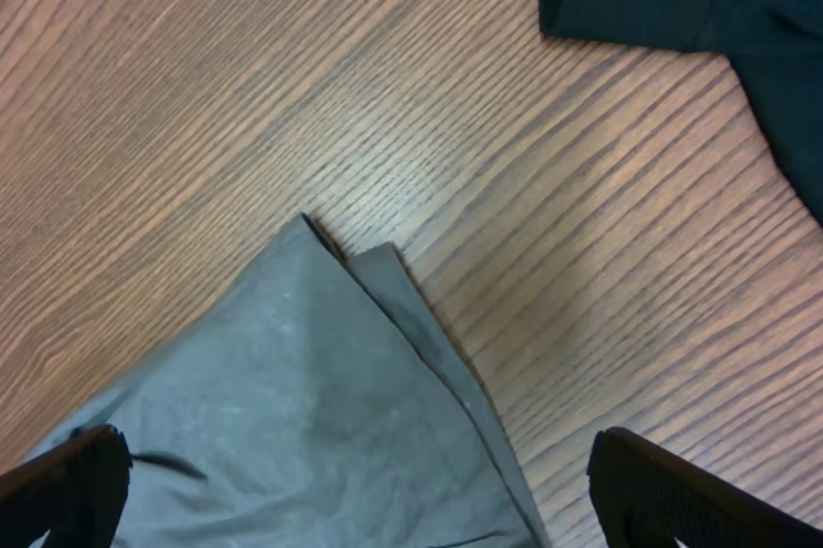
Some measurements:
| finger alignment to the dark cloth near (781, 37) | Right: 0.179 m, then up: 0.076 m. |
